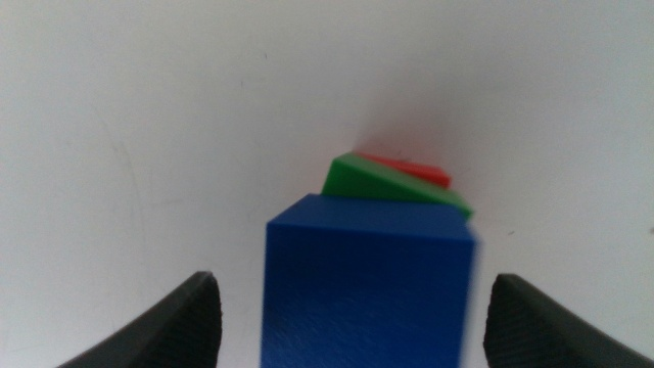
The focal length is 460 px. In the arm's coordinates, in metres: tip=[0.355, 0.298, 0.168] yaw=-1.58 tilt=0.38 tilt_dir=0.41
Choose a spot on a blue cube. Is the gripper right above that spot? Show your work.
Blue cube: pixel (368, 286)
Going straight down, the gripper lands at: (355, 295)
Error right in the picture ≈ 0.004 m
Error up in the picture ≈ 0.003 m
Picture right, in the arm's axes = (cos(yaw), sin(yaw)) = (cos(-1.58), sin(-1.58)) = (-0.009, -1.000)
Picture up, in the arm's axes = (-sin(yaw), cos(yaw)) = (1.000, -0.009)
Move = error right * picture right + error up * picture up = 0.004 * (-0.009, -1.000) + 0.003 * (1.000, -0.009) = (0.003, -0.004) m
Target = tip + move = (0.355, 0.298) + (0.003, -0.004) = (0.358, 0.294) m
Length of the move = sqrt(0.003^2 + (-0.004)^2) = 0.005 m
Lined up (within 0.02 m)? 0.005 < 0.02, so yes
